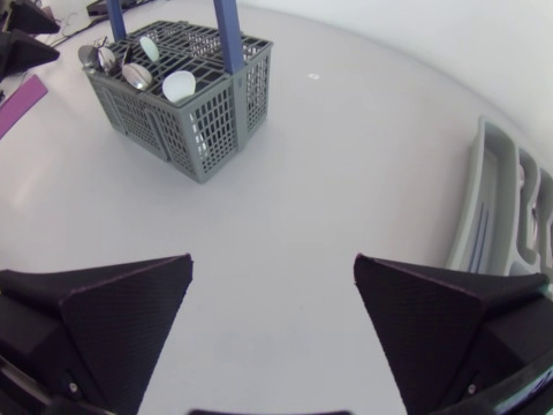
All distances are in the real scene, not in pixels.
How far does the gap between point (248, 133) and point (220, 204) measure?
0.10 m

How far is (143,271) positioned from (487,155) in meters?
0.52

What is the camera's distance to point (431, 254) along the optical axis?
0.881 feet

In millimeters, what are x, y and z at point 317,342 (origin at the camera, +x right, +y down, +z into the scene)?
(38, 129, 223)

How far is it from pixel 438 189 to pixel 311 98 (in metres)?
0.24

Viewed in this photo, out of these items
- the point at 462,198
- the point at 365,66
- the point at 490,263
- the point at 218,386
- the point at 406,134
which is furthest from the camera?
the point at 365,66

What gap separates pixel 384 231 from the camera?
0.28 m

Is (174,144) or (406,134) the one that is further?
(406,134)

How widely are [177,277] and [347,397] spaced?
0.703 feet

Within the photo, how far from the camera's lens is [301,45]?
475mm

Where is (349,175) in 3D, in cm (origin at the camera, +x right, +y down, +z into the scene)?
(9.1, -3.9, 31.6)

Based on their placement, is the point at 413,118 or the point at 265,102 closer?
the point at 265,102

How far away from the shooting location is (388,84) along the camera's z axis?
0.42 meters

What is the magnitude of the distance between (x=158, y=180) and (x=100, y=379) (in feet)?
0.95

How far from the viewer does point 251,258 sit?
0.857ft

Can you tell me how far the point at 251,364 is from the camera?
0.21 m

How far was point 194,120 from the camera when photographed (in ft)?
0.74

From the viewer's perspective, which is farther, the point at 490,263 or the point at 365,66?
the point at 365,66

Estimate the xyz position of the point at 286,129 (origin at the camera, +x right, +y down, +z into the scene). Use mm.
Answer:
(13, -107, 349)

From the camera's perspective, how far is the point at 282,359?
215mm

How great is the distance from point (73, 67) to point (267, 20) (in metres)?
0.53

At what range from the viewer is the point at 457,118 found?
398mm

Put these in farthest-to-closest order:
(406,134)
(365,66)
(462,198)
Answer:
(365,66), (406,134), (462,198)
